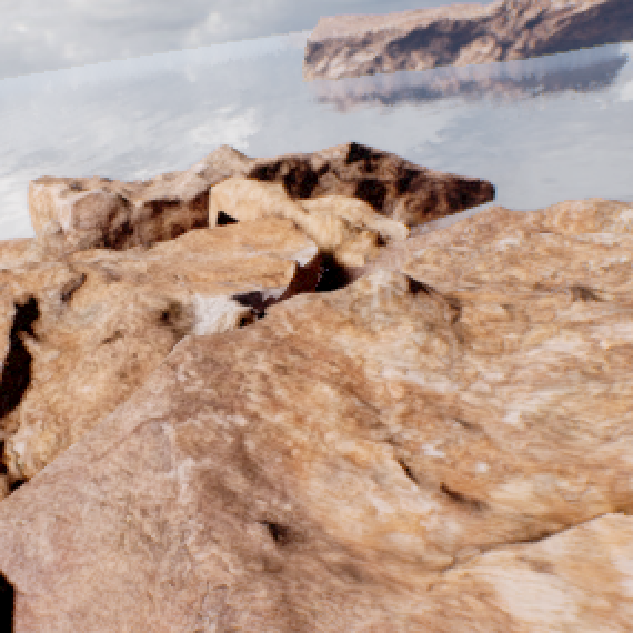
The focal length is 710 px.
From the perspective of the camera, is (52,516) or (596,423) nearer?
(52,516)

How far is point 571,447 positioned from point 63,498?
1860 cm

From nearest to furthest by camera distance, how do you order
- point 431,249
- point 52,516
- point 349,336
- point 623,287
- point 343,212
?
point 52,516, point 349,336, point 623,287, point 431,249, point 343,212

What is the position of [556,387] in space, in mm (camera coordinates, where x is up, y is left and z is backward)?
(-2875, -9001, -30584)

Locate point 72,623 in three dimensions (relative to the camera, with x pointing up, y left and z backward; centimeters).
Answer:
(-967, 766, -2092)

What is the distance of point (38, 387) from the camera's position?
3644 centimetres

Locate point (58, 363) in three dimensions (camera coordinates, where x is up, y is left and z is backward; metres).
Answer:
(-2.63, 14.53, -37.91)

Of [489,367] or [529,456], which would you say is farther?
[489,367]

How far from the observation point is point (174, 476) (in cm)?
2399

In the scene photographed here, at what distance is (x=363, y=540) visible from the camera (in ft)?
73.6

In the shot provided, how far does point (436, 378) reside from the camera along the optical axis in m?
32.8

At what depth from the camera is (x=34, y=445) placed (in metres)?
31.7

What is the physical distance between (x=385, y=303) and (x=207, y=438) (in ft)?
46.4

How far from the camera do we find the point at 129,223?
6795cm

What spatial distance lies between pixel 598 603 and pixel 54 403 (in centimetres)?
2528

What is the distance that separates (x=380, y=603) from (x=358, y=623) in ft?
2.95

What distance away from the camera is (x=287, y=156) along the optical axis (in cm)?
7878

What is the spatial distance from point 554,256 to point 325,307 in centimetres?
1596

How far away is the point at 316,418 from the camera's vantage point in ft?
93.9

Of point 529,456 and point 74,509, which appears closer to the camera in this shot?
point 74,509

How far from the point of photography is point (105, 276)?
46.8 m

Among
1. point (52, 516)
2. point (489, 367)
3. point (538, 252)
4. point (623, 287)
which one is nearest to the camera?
point (52, 516)

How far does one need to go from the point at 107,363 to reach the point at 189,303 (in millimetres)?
6023
